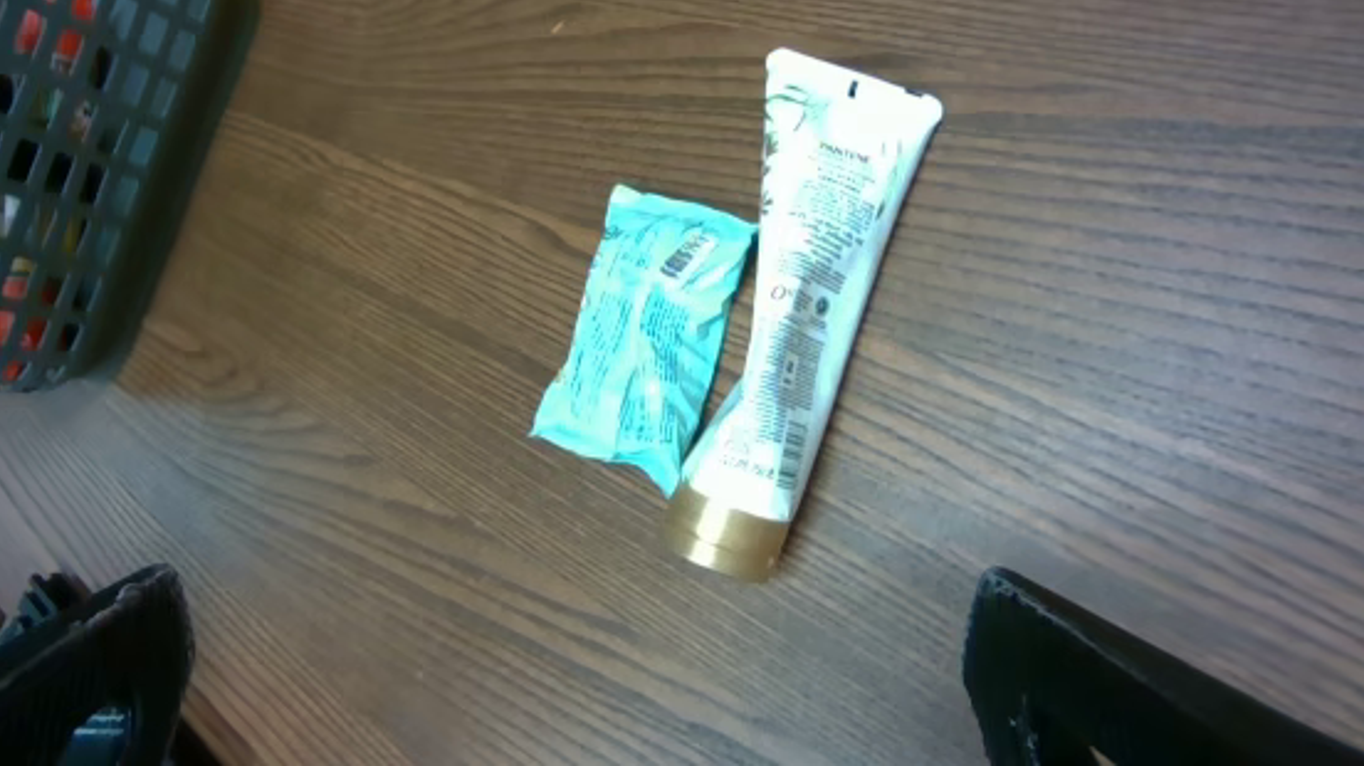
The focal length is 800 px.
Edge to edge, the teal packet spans 2.5 in.
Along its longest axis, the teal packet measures 4.8 in.
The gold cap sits 11.9 in from the camera.
